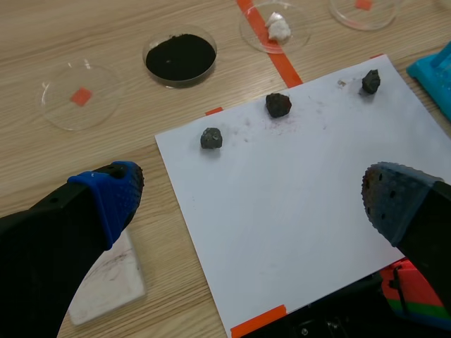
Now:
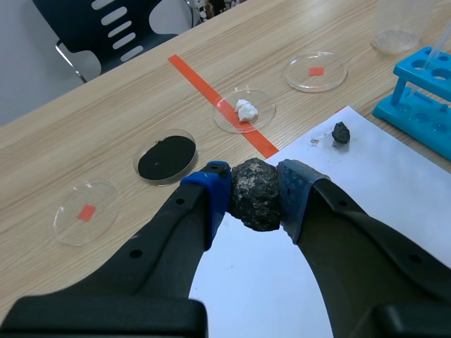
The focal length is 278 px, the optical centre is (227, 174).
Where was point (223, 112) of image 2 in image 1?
[251, 22]
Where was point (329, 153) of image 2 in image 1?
[352, 100]
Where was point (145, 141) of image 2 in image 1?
[157, 32]
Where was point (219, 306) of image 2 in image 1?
[214, 220]
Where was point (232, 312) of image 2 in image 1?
[226, 228]
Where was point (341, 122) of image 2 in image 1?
[376, 71]
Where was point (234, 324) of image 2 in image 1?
[225, 239]
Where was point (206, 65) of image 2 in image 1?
out of view
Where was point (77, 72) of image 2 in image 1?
out of view
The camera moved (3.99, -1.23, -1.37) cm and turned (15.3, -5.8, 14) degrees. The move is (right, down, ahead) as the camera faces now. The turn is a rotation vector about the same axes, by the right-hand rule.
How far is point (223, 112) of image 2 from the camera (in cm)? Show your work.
Match in image 1: (251, 22)
Lens distortion: small
Without the rotation = (251, 22) rotated by (-15.3, 5.8, -14) degrees = (250, 102)
Shift in x = 250 - 223 = 27 px
Pixels from centre = 250 - 227 = 23 px
Depth = (focal length × move right - pixels from centre × move ahead) / shift = (278 × 3.99 - 23 × (-1.37)) / 27 = (1109.22 - (-31.51)) / 27 = 1140.73 / 27 = 42.2 cm
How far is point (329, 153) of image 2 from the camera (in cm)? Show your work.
Match in image 1: (352, 100)
Lens distortion: small
Without the rotation = (352, 100) rotated by (-15.3, 5.8, -14) degrees = (367, 142)
Shift in x = 367 - 329 = 38 px
Pixels from centre = 367 - 227 = 140 px
Depth = (focal length × move right - pixels from centre × move ahead) / shift = (278 × 3.99 - 140 × (-1.37)) / 38 = (1109.22 - (-191.8)) / 38 = 1301.02 / 38 = 34.2 cm
